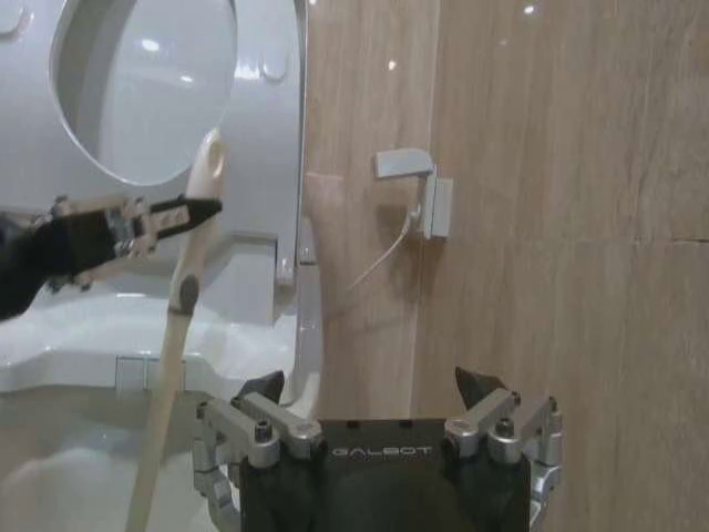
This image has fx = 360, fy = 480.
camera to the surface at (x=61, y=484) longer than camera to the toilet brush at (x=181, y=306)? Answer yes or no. yes
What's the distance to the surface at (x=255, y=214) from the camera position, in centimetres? 44.4
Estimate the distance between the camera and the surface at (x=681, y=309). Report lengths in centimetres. 27.5
